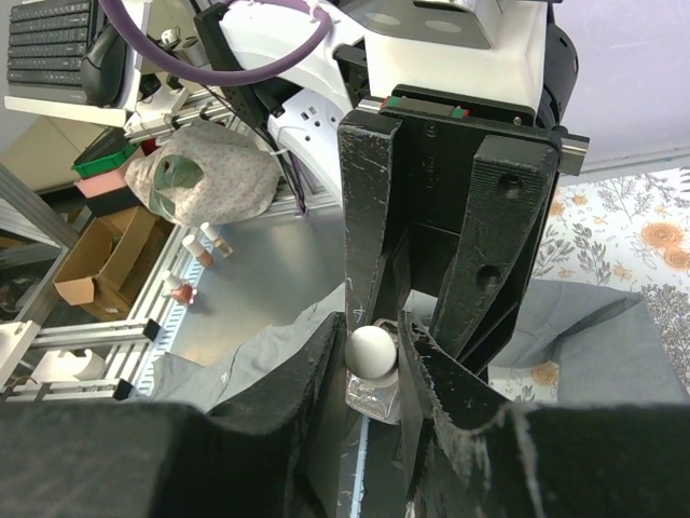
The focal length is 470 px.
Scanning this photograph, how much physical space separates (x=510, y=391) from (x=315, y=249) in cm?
39.0

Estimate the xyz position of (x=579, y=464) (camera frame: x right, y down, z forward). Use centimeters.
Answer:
(1.6, 1.4, 3.0)

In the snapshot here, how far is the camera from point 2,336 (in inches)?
33.32

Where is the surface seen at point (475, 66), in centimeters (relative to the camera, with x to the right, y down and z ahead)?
(4.2, -6.1, 14.6)

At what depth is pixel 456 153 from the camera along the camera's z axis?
155 millimetres

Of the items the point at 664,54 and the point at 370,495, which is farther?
the point at 664,54

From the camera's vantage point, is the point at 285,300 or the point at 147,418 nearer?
the point at 147,418

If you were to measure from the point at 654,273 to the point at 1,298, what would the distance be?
2667mm

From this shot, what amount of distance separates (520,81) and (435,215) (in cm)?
5.7

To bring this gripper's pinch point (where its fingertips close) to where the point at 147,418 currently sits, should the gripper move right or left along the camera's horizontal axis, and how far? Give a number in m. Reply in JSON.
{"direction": "left", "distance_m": 0.023}

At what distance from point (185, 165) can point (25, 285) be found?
6.451 feet

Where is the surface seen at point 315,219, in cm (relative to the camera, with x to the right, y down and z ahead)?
(-5.0, -6.9, 82.4)

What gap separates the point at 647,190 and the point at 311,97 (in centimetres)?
47.4

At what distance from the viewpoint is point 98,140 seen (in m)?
2.364

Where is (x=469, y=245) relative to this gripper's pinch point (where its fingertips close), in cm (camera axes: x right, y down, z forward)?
(3.3, -2.4, 0.5)

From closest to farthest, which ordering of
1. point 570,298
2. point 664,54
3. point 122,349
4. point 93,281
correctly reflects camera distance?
point 570,298
point 664,54
point 122,349
point 93,281

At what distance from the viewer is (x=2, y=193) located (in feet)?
6.653

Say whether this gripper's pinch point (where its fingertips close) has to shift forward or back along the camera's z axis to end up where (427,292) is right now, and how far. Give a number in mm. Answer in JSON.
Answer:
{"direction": "forward", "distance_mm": 63}

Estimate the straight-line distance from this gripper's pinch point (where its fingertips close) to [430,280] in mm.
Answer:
65

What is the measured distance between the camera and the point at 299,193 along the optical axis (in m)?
0.839

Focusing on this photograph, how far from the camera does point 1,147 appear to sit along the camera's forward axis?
79.79 inches

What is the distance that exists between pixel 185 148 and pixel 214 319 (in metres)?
0.293

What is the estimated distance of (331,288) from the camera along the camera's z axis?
27.65 inches

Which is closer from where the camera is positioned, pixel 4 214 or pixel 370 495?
pixel 370 495

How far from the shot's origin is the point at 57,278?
208.9cm

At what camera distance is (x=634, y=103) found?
0.656m

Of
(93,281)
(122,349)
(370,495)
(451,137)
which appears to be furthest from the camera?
(93,281)
